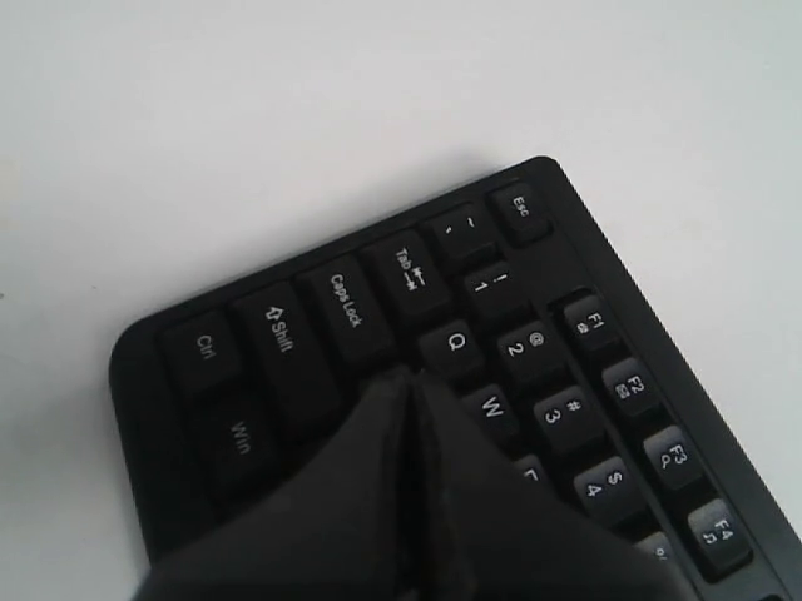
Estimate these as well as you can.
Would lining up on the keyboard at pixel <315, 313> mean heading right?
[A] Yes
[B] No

[B] No

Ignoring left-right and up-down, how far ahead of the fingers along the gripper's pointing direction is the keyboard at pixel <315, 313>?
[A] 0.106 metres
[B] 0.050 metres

[B] 0.050 metres

